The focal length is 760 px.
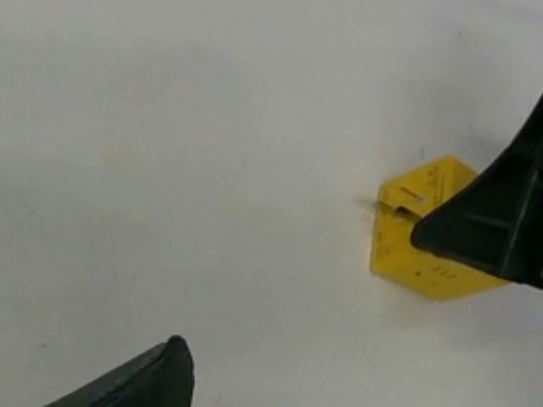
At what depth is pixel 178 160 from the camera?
0.38m

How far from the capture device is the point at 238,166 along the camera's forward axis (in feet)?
1.32

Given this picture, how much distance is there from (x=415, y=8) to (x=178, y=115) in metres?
0.22

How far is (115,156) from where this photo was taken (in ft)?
1.19

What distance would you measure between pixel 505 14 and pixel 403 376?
328 mm

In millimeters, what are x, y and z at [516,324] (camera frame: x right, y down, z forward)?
(168, 82, 501)

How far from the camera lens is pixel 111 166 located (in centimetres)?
36.1

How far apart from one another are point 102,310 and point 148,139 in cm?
8.7

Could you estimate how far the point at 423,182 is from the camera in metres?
0.43

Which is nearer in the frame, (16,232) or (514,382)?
(16,232)

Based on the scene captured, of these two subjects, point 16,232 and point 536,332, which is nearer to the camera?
point 16,232

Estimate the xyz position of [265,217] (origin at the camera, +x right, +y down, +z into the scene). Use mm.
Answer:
(-2, 7, 403)

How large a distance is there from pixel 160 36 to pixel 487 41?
285 mm

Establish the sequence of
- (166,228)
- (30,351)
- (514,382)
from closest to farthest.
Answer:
(30,351) < (166,228) < (514,382)

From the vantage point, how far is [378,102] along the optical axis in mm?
482

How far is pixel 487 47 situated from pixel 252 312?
31.4 cm

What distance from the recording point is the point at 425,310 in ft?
1.48

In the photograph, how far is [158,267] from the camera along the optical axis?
14.13 inches

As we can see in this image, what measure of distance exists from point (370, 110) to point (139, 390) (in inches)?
14.69

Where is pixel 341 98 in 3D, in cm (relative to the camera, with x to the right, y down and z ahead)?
(4.3, -6.2, 46.3)

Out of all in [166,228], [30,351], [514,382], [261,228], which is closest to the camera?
[30,351]

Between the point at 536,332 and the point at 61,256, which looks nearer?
the point at 61,256

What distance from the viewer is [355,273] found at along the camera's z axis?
428 millimetres
